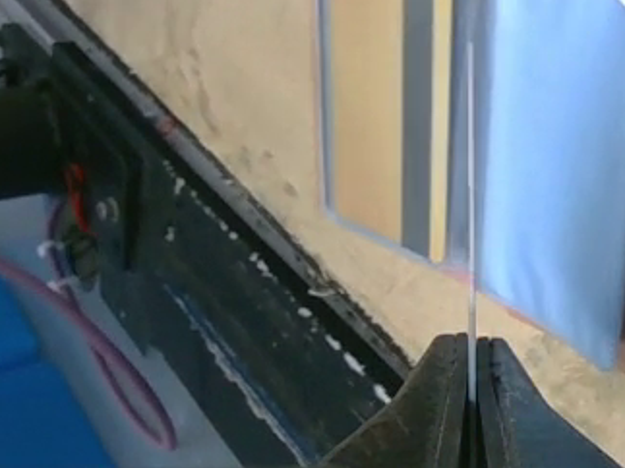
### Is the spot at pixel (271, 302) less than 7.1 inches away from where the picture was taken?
No

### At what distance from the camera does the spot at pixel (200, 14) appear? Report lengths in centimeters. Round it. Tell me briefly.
Along the camera's viewing axis, the spot at pixel (200, 14) is 37 centimeters out.

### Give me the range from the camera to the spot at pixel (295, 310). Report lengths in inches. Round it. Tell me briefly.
In camera coordinates, the spot at pixel (295, 310) has a depth of 14 inches.

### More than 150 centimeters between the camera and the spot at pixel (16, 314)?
No

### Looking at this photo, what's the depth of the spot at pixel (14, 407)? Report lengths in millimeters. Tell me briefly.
The estimated depth of the spot at pixel (14, 407) from the camera is 634 millimeters.

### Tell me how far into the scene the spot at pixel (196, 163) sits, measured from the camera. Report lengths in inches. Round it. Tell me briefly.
The depth of the spot at pixel (196, 163) is 16 inches.

